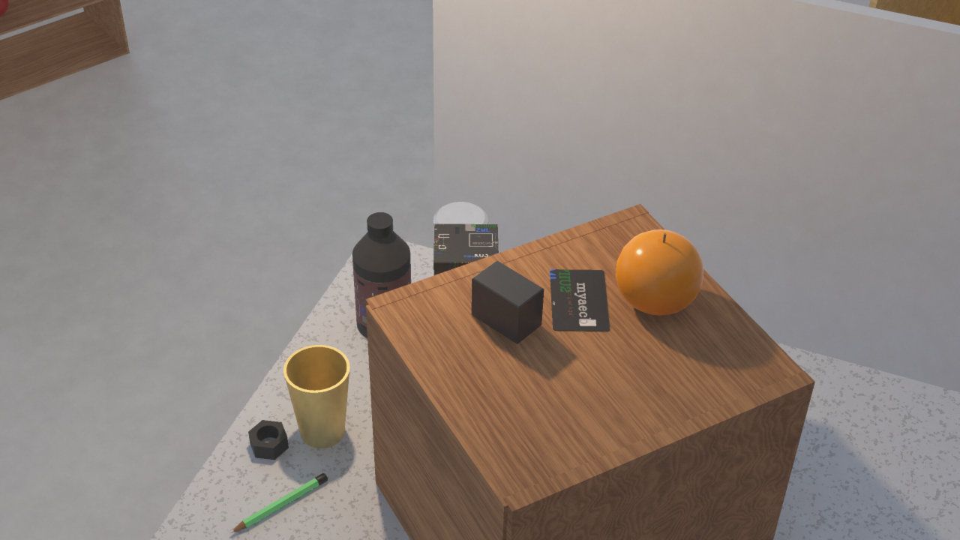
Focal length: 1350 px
distance camera to the bottle at x=379, y=264: 1.6 metres
the block at x=507, y=301 observed depth: 1.2 metres
the spot at x=418, y=484 depth (from camera): 1.3 metres
the pencil at x=281, y=502 depth from viewpoint: 1.4 metres
the spot at x=466, y=256 depth value: 1.5 metres
larger camera distance the spot at x=82, y=85 or the card at x=579, y=300: The spot at x=82, y=85
